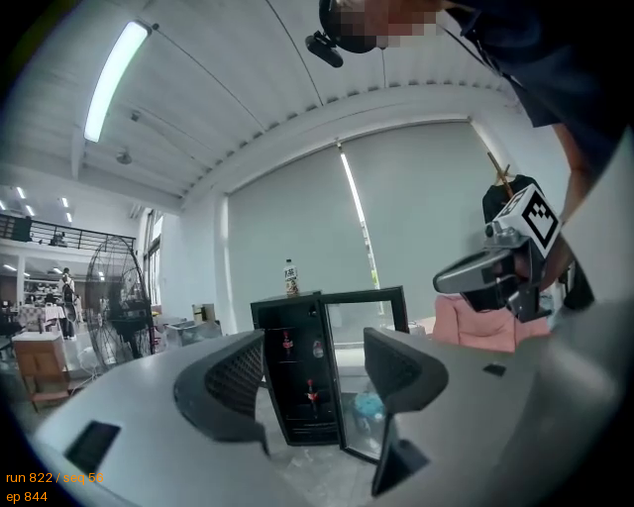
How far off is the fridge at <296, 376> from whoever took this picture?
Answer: I'd estimate 0.82 m.
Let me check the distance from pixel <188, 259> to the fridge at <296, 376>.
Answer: Roughly 2.42 m.
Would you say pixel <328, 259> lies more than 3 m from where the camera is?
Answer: no
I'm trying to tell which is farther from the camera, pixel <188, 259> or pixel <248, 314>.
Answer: Pixel <188, 259> is further away.
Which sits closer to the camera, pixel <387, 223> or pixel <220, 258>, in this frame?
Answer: That would be pixel <387, 223>.
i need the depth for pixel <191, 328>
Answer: I'd say 1.20 m.
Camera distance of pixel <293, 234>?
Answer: About 1.62 m.
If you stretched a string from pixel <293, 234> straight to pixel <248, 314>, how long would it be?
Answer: I get 1.19 m.
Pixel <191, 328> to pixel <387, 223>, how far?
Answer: Estimated: 2.24 m.
